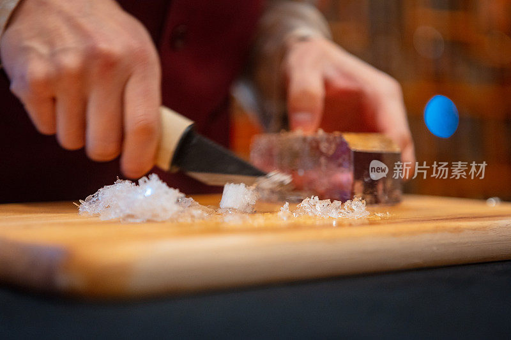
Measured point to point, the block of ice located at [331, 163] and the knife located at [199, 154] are 98 mm apart.
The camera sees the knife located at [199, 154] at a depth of 539 mm.
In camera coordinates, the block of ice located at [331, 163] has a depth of 564 mm.
